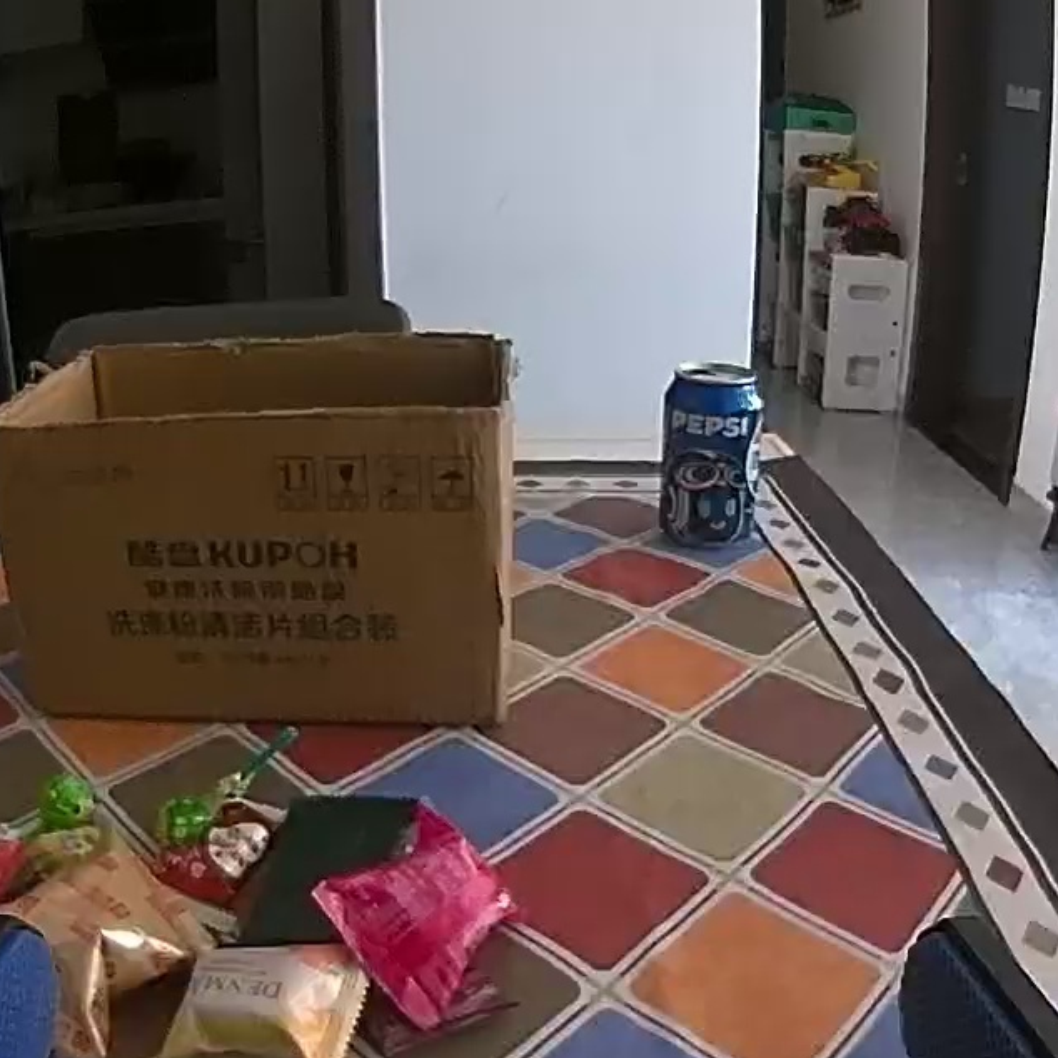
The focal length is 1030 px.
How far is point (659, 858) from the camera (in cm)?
38.0
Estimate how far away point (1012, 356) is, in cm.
282.7
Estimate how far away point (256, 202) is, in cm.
169.3
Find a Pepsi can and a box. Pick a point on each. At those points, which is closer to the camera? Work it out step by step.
Pepsi can: at (713, 478), depth ≈ 62.3 cm
Box: at (264, 549), depth ≈ 42.3 cm
Comparison: 42.3 < 62.3
Closer: box
